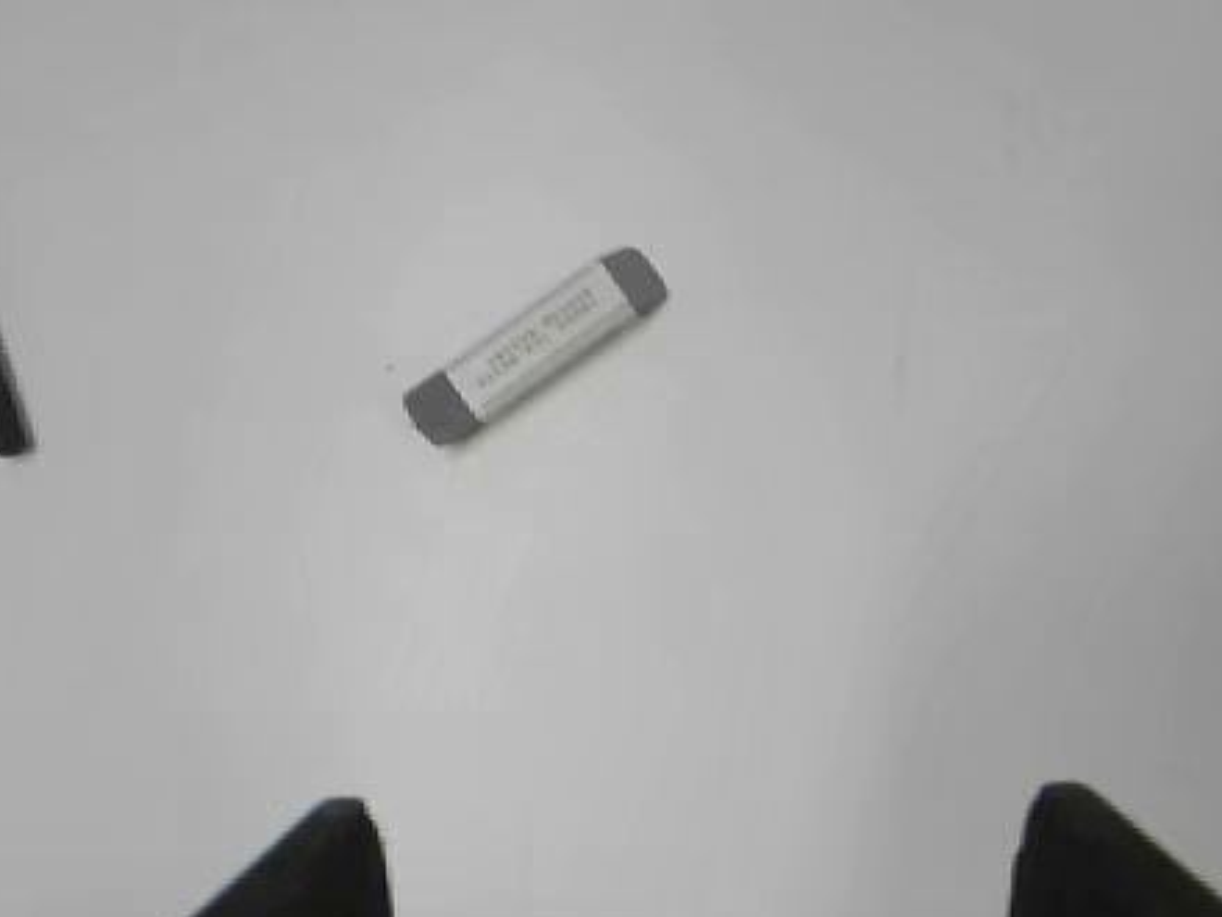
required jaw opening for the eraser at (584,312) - 1.6 centimeters.
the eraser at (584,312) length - 6.5 centimeters.
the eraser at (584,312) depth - 31.0 centimeters.
